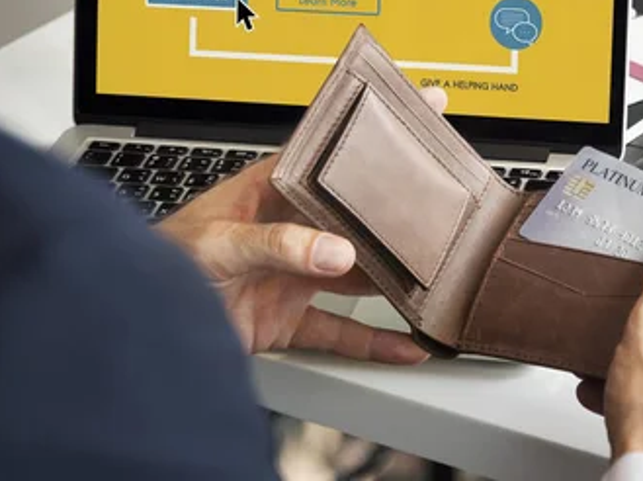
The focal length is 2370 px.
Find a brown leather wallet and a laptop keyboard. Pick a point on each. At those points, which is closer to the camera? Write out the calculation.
Brown leather wallet: pixel (452, 227), depth ≈ 105.2 cm
Laptop keyboard: pixel (210, 167), depth ≈ 116.8 cm
Comparison: 105.2 < 116.8
Answer: brown leather wallet
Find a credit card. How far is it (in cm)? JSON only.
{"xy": [620, 212], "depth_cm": 105.0}
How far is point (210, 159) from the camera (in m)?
1.174
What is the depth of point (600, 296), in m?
1.023
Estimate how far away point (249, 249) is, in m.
1.015
